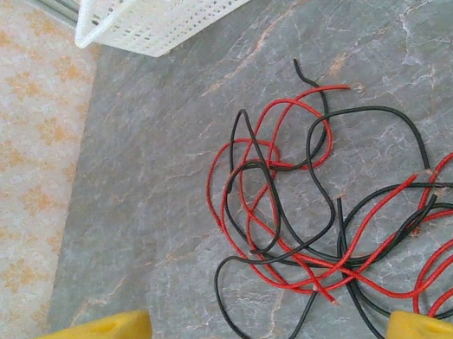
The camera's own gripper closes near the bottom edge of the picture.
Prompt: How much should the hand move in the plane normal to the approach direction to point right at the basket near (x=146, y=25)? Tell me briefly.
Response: Move the gripper 14.7 cm left and 8.5 cm up.

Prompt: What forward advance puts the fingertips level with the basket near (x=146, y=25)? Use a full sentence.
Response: The basket near (x=146, y=25) lies ahead of the gripper tips, along the gripper axis, by 38.5 cm.

